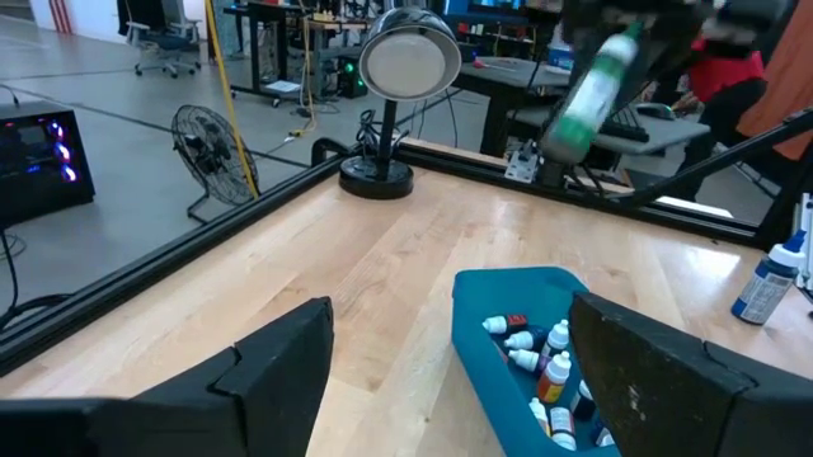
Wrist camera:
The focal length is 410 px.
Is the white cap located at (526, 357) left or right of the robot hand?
right
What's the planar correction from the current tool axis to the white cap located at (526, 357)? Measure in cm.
right: 9.4cm, then down: 17.6cm
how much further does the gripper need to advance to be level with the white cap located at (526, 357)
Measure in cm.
approximately 21.3cm
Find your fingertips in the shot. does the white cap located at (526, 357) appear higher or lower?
lower
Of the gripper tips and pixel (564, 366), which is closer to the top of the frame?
the gripper tips
